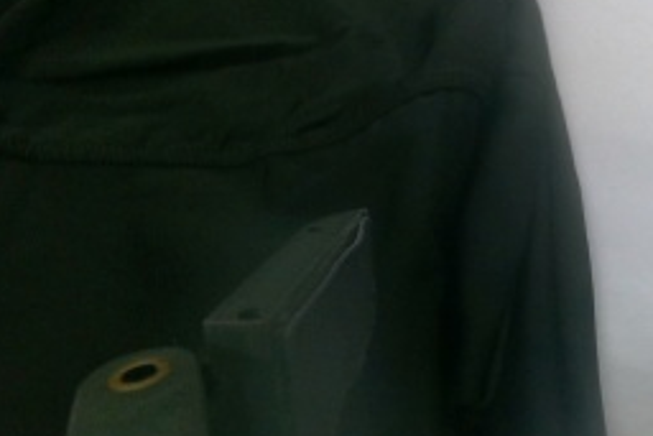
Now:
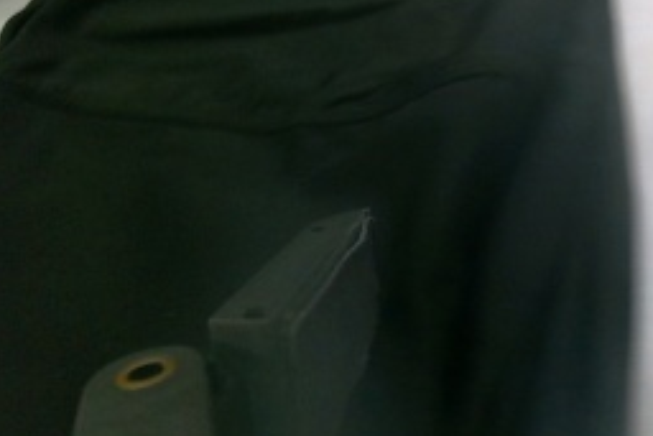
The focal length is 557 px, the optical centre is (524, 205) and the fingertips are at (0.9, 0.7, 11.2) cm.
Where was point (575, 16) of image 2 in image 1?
[514, 29]
